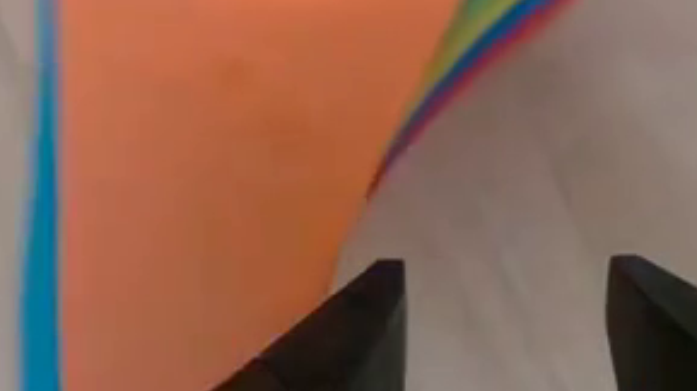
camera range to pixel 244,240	3.7 in.
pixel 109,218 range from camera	3.8 in.
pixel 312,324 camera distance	3.3 in.
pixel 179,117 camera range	3.6 in.
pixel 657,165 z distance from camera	5.7 in.
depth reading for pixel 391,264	4.1 in.
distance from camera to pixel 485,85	5.9 in.
